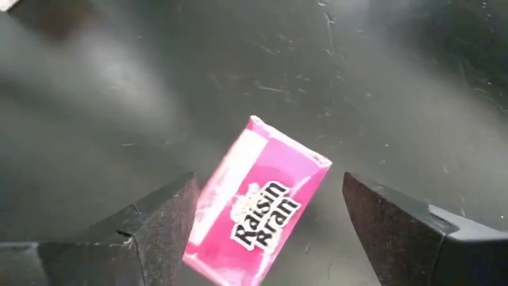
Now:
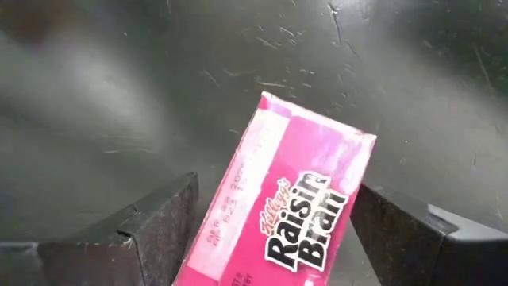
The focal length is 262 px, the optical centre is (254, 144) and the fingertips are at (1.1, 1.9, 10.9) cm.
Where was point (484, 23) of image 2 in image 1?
[471, 37]
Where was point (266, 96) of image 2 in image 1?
[253, 119]
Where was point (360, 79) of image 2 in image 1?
[350, 86]
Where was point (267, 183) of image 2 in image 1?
[243, 185]
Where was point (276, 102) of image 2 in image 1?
[260, 125]
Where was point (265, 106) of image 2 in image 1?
[251, 127]
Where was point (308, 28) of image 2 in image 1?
[306, 36]
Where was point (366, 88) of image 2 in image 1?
[355, 95]
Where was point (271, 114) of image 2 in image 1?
[254, 134]
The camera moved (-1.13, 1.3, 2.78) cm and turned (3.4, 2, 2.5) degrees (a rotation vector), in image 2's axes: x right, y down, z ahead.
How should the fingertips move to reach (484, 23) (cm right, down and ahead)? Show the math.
Match in image 1: (471, 37)
Lens distortion: small
With the camera's turn undone = (471, 37) rotated by (-3.4, -2, -2.5) degrees = (447, 49)
Disparity in x = 447 - 484 = -37 px
Pixels from centre = 447 - 254 = 193 px
Depth = (focal length × move right - pixels from centre × move ahead) / disparity = (262 × (-1.13) - 193 × 2.78) / (-37) = (-296.06 - 536.54) / (-37) = -832.6 / (-37) = 22.5 cm
Right of the camera ≈ 20.0 cm
Down from the camera ≈ -10.5 cm
Offset = (right, down, depth) - fingertips = (20.0, -10.5, 22.5) - (1.1, 1.9, 10.9) = (18.9, -12.4, 11.6) cm
Is that point where the fingertips would close? no
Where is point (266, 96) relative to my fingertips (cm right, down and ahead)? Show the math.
Match in image 1: (253, 119)
Lens distortion: small
With the camera's turn undone = (253, 119) rotated by (-3.4, -2, -2.5) degrees = (243, 135)
Disparity in y = 135 - 96 = 39 px
Pixels from centre = 135 - 144 = -9 px
Depth = (focal length × move down - pixels from centre × move ahead) / disparity = (262 × 1.3 - (-9) × 2.78) / 39 = (340.6 - (-25.02)) / 39 = 365.62 / 39 = 9.4 cm
Right of the camera = (x - centre x) × depth / focal length = (266 - 254) × 9.4 / 262 = 0.4 cm
Down from the camera = (y - centre y) × depth / focal length = (96 - 144) × 9.4 / 262 = -1.7 cm
Offset = (right, down, depth) - fingertips = (0.4, -1.7, 9.4) - (1.1, 1.9, 10.9) = (-0.7, -3.6, -1.5) cm
Is that point where the fingertips would close? no
